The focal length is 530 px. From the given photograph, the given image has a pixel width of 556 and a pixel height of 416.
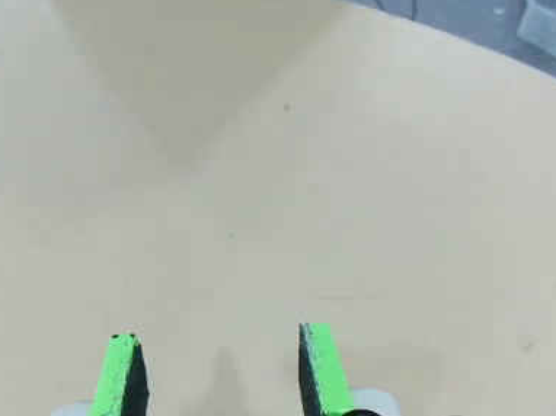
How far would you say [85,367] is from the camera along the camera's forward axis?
0.865 ft

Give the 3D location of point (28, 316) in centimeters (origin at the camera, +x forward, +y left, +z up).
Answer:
(27.4, 14.2, -6.1)

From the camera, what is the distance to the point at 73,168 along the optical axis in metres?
0.306

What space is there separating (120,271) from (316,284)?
0.355 feet

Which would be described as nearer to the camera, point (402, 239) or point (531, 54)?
point (402, 239)

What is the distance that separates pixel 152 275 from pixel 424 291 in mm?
148

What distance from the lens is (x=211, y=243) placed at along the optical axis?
0.286 meters

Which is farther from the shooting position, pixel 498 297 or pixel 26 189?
pixel 26 189

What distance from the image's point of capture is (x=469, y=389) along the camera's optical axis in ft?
0.838

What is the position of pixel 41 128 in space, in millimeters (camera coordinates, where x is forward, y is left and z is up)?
(317, 152, 54)

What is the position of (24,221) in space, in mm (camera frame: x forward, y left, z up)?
(294, 153, -7)

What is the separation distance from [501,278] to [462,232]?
0.034 m

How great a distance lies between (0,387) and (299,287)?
0.179 meters

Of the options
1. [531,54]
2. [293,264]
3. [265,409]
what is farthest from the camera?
[531,54]

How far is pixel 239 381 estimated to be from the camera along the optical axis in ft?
0.854

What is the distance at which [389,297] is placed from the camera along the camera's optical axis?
0.274m

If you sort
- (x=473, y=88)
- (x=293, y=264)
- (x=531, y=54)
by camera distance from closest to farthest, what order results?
(x=293, y=264), (x=473, y=88), (x=531, y=54)

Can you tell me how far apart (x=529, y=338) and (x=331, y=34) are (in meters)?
0.221

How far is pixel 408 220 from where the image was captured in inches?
11.34

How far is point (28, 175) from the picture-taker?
1.002 ft

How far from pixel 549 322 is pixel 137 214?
0.243 m

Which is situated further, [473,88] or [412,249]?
[473,88]

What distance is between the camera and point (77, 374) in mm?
262
